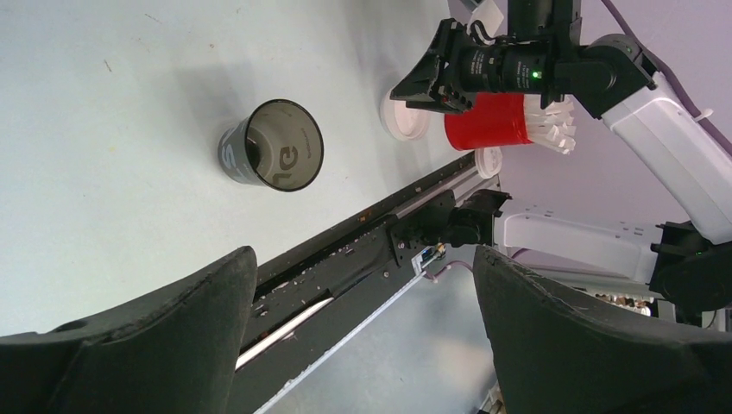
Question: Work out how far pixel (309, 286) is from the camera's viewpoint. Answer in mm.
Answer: 487 millimeters

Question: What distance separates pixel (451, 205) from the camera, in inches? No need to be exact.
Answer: 28 inches

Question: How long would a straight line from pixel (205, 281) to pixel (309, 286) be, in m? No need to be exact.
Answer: 0.39 meters

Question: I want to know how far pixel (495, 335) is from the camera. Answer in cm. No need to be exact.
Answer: 12 centimeters

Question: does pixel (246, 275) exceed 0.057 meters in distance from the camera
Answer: yes

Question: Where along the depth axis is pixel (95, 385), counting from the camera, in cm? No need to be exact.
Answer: 6 centimeters

